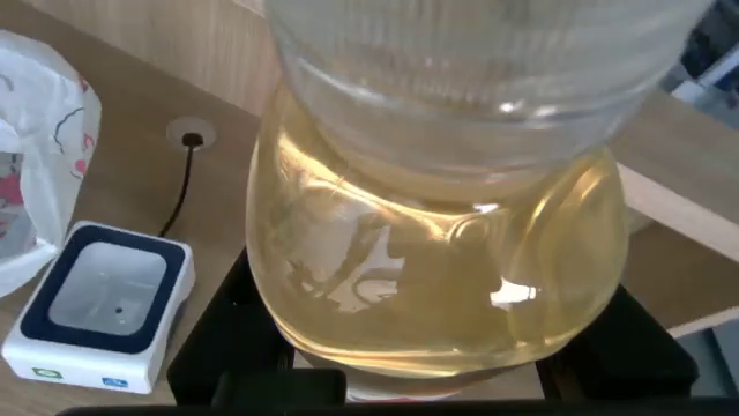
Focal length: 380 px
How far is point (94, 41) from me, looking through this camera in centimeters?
About 50.9 centimeters.
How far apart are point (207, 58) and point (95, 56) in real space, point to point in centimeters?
About 15.3 centimeters.
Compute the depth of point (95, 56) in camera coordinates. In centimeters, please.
About 49.6 centimeters.
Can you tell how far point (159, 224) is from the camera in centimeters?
About 38.6 centimeters.
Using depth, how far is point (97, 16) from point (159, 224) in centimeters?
About 33.9 centimeters.
